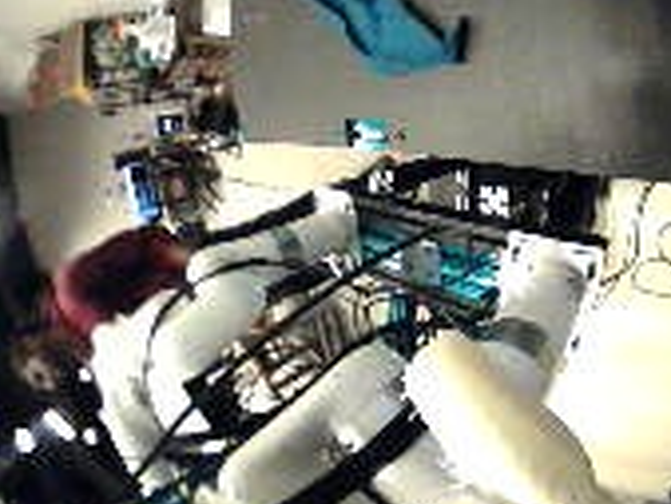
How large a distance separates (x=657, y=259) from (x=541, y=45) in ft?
3.334

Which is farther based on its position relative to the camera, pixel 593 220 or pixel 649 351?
pixel 649 351

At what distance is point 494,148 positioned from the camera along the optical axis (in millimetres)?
269

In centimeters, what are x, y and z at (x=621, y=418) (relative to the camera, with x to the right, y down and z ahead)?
(124.5, 94.1, 95.8)

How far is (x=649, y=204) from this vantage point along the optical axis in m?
0.606

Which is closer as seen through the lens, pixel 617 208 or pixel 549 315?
pixel 549 315

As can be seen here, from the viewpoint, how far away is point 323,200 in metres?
0.695

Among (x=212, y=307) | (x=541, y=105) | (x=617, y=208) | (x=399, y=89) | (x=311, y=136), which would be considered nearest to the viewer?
(x=541, y=105)

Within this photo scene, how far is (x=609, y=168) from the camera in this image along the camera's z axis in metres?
0.181

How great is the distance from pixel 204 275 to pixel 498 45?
50.2 cm

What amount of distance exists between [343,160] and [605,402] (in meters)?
1.942

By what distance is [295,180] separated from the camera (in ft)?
7.657

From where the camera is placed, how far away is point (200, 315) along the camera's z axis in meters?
0.448

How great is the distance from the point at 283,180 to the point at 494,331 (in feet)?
7.837

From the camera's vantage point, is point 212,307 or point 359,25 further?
point 212,307

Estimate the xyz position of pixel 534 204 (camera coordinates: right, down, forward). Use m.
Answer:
(0.499, -0.104, 0.647)

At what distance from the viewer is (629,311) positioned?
2.616 ft

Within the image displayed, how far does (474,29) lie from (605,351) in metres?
1.386

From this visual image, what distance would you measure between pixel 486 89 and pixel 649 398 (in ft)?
5.177

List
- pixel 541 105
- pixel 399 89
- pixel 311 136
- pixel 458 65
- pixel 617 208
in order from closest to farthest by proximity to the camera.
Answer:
pixel 541 105 < pixel 458 65 < pixel 399 89 < pixel 311 136 < pixel 617 208

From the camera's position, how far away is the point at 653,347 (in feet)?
2.470

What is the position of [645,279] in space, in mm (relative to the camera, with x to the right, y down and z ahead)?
(1048, 177, 702)

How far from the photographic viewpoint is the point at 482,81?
0.248 meters
